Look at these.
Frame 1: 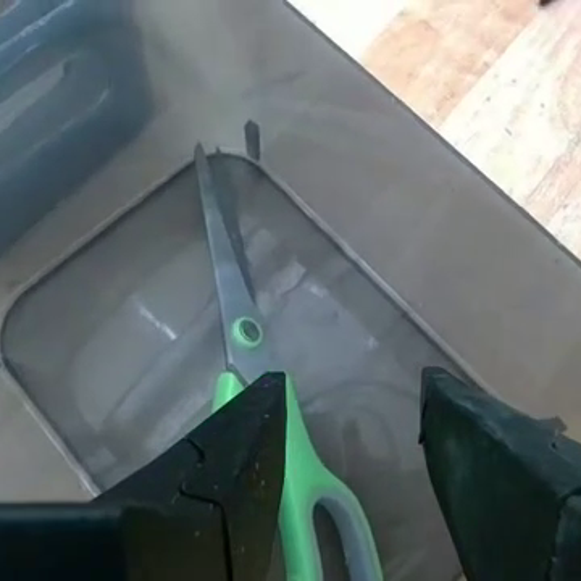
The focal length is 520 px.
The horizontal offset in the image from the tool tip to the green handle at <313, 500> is 0.7 cm to the left.
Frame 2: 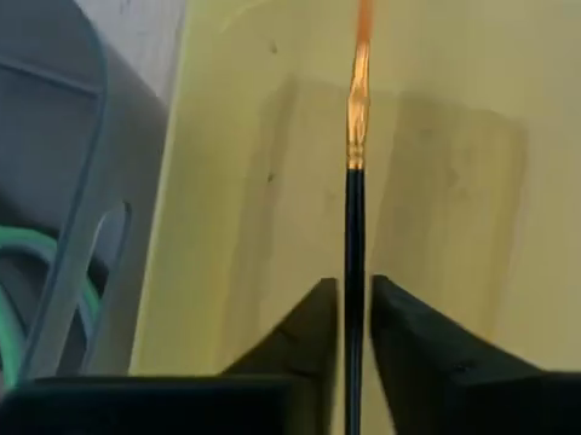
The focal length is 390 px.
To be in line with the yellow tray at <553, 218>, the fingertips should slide 8.9 cm to the right.
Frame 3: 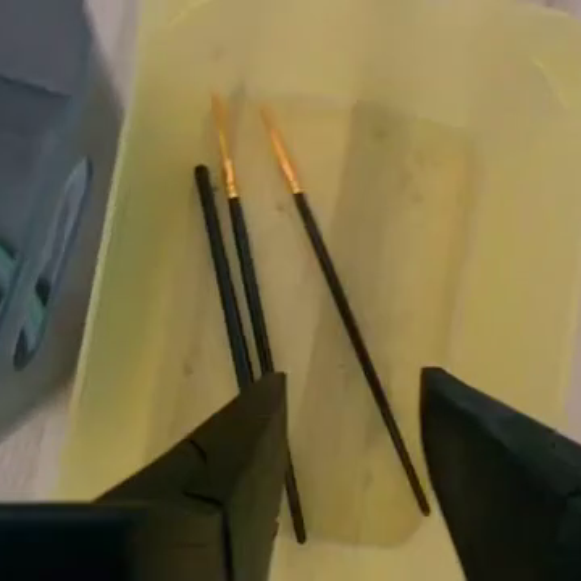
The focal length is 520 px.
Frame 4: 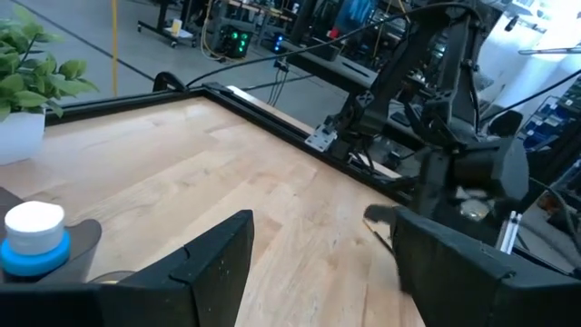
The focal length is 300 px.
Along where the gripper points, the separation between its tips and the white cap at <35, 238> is 4.9 cm.
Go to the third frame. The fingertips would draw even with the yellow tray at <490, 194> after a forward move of 11.4 cm.
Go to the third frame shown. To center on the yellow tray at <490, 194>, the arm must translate right.
